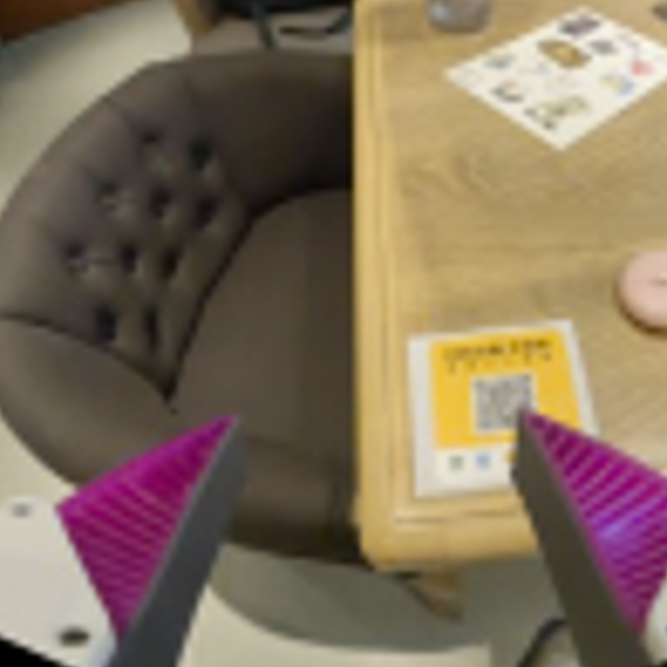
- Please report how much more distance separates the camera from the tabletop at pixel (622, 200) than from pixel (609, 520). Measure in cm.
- Approximately 28.4cm
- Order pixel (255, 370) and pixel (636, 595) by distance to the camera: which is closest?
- Pixel (636, 595)
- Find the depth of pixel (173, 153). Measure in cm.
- Approximately 71.3cm
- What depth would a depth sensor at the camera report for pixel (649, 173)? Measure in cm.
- Approximately 39.5cm
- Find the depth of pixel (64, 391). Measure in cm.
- Approximately 47.5cm
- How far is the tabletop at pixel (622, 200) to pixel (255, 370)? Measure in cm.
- Approximately 45.0cm
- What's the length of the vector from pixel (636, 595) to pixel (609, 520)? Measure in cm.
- Approximately 2.5cm
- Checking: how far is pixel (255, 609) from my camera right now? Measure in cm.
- Approximately 90.7cm
